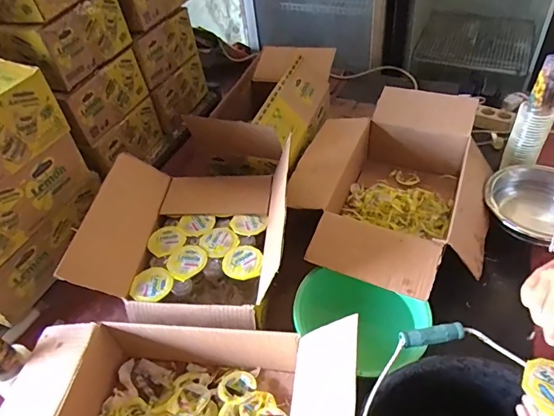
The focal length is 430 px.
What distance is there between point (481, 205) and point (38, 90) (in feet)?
2.906

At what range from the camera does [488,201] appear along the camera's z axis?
0.919m

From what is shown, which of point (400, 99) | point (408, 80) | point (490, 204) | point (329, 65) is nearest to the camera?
point (490, 204)

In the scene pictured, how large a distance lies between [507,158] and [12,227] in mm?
1077

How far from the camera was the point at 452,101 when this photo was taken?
100.2 cm

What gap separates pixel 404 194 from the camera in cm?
98.3

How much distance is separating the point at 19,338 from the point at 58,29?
61.5 centimetres

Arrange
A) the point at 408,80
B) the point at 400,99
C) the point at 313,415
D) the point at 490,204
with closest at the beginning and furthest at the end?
the point at 313,415
the point at 490,204
the point at 400,99
the point at 408,80

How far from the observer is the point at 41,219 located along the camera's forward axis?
0.831 m

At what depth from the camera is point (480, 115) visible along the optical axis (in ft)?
3.807

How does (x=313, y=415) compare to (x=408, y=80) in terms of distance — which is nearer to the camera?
(x=313, y=415)

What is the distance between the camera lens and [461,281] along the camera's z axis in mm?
857

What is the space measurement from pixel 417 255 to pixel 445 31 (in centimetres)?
114.6

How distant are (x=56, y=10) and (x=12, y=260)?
1.650ft

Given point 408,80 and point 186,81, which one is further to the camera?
point 408,80

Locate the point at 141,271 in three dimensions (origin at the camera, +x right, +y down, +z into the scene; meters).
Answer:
(-0.252, 0.118, 0.798)

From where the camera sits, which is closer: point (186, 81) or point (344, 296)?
point (344, 296)

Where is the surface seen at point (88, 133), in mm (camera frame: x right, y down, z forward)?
(-427, -169, 975)

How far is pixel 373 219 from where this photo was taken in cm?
96.0

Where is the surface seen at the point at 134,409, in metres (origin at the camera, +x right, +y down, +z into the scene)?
(-0.234, 0.333, 0.708)

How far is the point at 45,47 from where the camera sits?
0.832m

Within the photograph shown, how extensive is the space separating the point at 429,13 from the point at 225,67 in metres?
0.828

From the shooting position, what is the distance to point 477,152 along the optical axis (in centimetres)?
94.5
